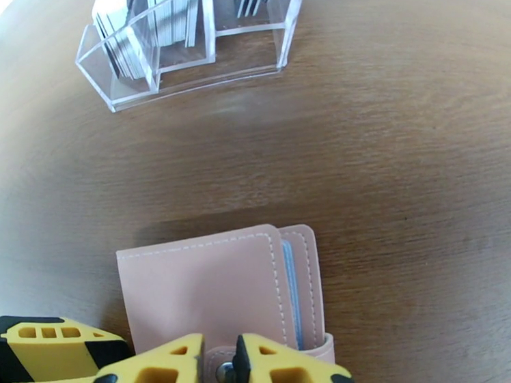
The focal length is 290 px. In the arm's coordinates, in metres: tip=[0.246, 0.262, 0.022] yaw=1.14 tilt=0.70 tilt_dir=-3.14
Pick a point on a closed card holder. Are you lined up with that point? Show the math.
Closed card holder: at (216, 289)
Where the gripper would land if lowered vertically: (239, 337)
Offset right in the picture ~ -0.007 m
Offset up in the picture ~ 0.018 m
Picture right, in the arm's axes = (cos(yaw), sin(yaw)) = (cos(1.14), sin(1.14)) = (0.418, 0.909)
Picture up, in the arm's axes = (-sin(yaw), cos(yaw)) = (-0.909, 0.418)
Move = offset right * picture right + offset up * picture up = -0.007 * (0.418, 0.909) + 0.018 * (-0.909, 0.418) = (-0.019, 0.001) m
Target = tip + move = (0.246, 0.262) + (-0.019, 0.001) = (0.227, 0.263) m
Length of the move = sqrt((-0.019)**2 + 0.001**2) = 0.019 m
Lined up (within 0.02 m)? 0.019 < 0.02, so yes
